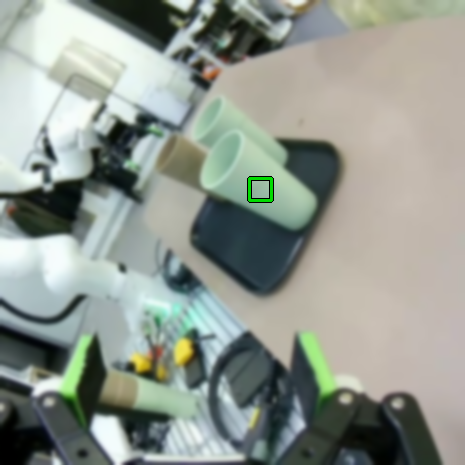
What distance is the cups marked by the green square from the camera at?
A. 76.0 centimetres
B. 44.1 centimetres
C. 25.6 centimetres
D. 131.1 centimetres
B
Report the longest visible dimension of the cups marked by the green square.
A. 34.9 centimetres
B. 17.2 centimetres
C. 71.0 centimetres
B
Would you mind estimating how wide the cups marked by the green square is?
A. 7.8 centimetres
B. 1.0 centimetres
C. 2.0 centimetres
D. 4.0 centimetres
A
